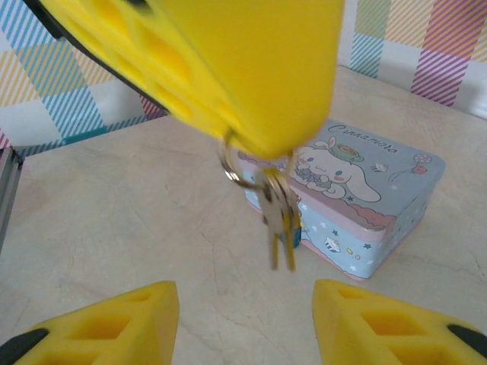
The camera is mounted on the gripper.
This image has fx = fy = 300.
Q1. If you moved straight from the lens to each object at the same pace, which trip, to the cartoon lid at (354, 172) or the key at (278, 201), would be slower?
A1. The cartoon lid

Q2. With depth measured from the camera, does `depth(the cartoon lid at (354, 172)) < depth(the key at (278, 201))` hold?
A2. No

Q3. A person faces the camera. To push the cartoon lid at (354, 172) toward the key at (278, 201), which way should they slide it, their left or right?
A3. Right

Q4. Spin the picture a full turn in its own plane. Which side of the key at (278, 201) is the cartoon lid at (354, 172) on then, right or left?
A4. Right

